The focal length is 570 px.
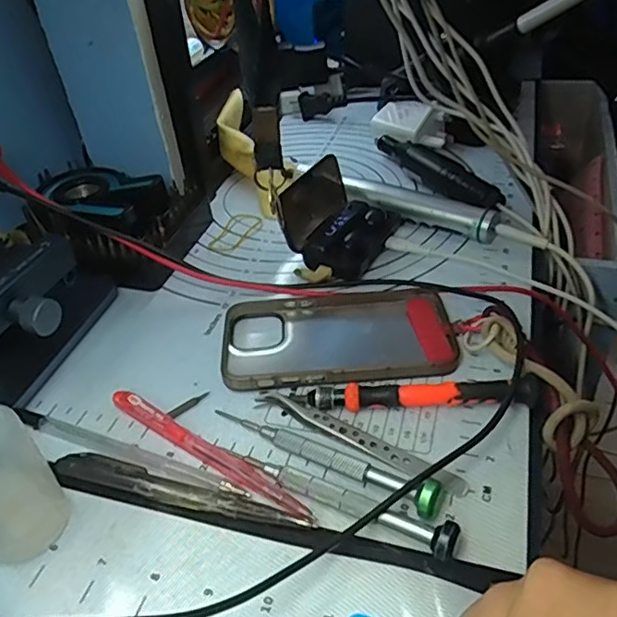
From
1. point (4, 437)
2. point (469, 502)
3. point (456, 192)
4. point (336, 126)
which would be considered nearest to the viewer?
point (4, 437)

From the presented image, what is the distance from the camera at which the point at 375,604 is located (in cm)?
22.7

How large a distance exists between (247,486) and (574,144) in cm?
69.4

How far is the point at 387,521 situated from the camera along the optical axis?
24.7 cm

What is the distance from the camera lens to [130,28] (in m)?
0.388

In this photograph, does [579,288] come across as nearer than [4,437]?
No

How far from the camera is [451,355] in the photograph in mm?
324

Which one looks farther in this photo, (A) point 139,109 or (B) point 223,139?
(B) point 223,139

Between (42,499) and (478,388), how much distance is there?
8.40 inches

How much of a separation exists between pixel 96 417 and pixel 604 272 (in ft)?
1.170

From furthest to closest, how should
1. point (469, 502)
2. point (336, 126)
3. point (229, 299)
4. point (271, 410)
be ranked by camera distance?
point (336, 126)
point (229, 299)
point (271, 410)
point (469, 502)

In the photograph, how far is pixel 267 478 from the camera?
27.2 cm

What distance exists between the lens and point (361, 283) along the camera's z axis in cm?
37.9

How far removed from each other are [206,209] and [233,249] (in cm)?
5.6

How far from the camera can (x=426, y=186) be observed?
478mm

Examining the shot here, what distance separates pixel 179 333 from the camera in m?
0.367

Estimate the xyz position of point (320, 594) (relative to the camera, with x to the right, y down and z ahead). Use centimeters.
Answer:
(0.5, 11.6, 23.3)

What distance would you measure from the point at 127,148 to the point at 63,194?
6.1 cm

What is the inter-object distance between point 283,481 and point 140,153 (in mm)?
291

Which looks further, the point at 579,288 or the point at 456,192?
the point at 456,192

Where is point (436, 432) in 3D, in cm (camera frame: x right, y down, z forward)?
(6.5, 6.3, 29.0)

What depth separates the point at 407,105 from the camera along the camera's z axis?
0.534 metres

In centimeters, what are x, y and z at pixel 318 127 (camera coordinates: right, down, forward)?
(1.0, -18.9, 60.2)
